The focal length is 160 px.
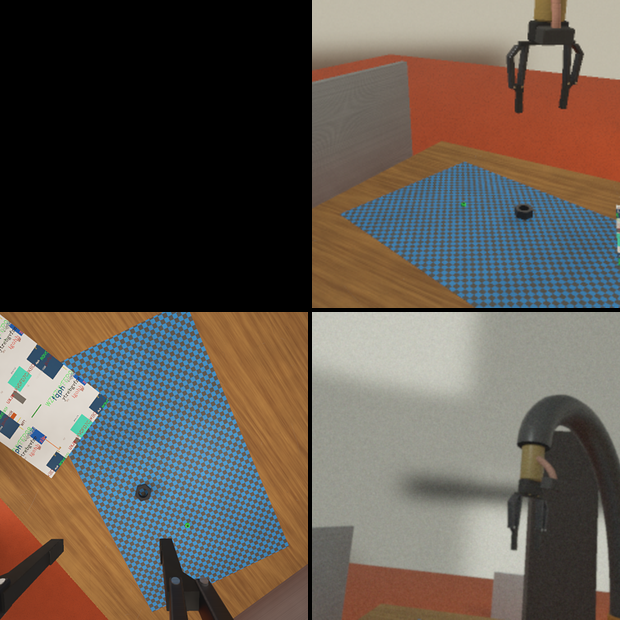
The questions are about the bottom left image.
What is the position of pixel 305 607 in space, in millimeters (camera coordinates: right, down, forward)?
(398, 372, 409)

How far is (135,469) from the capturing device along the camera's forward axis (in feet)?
1.131

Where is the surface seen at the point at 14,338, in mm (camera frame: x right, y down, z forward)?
(-283, -258, 315)

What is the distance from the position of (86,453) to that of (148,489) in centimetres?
15.6

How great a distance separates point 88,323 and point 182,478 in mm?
379

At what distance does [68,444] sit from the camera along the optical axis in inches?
13.20

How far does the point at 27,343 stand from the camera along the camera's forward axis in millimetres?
317

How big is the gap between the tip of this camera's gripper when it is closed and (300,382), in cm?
48.5

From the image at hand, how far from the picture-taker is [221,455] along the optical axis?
34.9cm

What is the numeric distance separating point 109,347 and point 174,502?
0.357 meters

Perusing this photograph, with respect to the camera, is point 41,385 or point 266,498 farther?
point 266,498

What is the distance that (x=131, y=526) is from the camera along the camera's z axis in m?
0.354

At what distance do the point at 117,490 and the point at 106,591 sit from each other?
24.2 cm

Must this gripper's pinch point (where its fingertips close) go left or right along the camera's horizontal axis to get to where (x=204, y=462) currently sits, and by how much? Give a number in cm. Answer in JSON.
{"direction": "right", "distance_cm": 14.8}

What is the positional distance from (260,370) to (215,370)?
0.329 feet

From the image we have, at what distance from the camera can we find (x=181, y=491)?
0.352 metres

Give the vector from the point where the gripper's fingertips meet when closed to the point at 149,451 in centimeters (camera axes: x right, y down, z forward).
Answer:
(2.6, -9.6, 21.3)

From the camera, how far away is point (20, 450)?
0.333m

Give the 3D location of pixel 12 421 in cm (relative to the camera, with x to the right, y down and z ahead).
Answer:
(-29.8, -9.4, 32.8)

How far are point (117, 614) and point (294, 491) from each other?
506 millimetres

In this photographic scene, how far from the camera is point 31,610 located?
3.513 ft

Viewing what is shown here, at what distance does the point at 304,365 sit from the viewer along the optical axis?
34.1 centimetres
